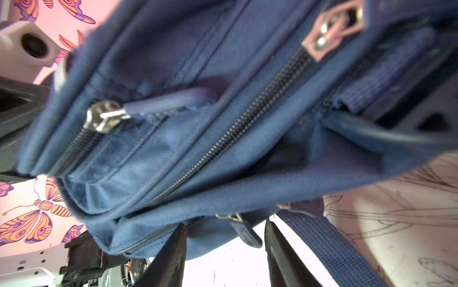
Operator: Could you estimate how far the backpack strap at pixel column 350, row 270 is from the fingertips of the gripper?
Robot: approximately 3.3 inches
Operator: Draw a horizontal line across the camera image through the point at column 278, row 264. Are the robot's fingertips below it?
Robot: no
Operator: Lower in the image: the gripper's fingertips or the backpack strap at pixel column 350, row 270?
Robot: the backpack strap at pixel column 350, row 270
